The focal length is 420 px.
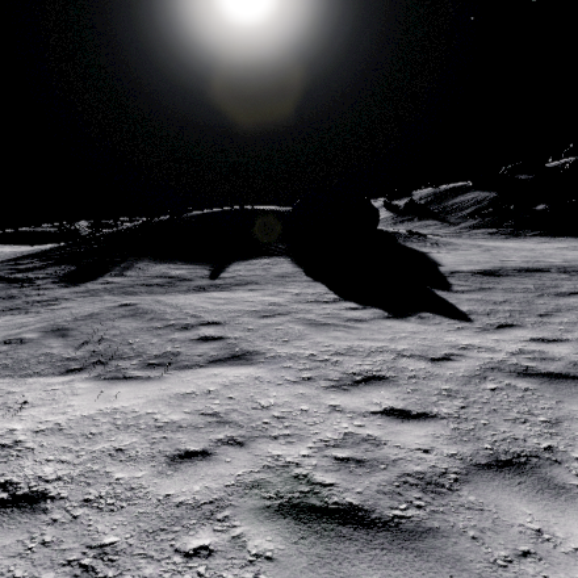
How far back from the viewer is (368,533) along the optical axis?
2817mm

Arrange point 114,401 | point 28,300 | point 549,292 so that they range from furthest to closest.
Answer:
1. point 28,300
2. point 549,292
3. point 114,401

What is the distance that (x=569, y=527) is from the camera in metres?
2.95

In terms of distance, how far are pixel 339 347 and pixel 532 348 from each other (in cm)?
305

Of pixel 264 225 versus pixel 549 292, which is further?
pixel 264 225

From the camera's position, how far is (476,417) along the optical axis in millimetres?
4599

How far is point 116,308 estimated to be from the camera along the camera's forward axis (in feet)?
34.5

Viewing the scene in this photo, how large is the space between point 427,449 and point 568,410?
76.9 inches

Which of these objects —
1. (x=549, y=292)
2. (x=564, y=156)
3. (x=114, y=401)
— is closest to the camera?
(x=114, y=401)

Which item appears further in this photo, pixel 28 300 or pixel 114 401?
pixel 28 300

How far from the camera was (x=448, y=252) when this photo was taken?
2066 cm

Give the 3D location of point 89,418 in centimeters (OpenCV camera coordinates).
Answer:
(-211, 137, 433)

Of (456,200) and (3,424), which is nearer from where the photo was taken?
(3,424)

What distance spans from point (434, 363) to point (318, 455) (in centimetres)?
310

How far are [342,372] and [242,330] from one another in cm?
284

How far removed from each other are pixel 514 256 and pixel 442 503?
1857 centimetres

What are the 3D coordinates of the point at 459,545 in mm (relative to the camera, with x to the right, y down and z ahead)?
(1092, 1664, 2751)

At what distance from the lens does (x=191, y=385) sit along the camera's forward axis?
5362 mm

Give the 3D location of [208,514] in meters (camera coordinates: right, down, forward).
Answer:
(-0.58, 1.59, 2.93)

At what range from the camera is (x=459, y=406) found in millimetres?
4850

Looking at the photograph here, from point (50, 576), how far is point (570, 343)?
303 inches

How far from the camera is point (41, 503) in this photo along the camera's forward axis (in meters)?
2.97

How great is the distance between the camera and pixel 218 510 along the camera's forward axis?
2.98m
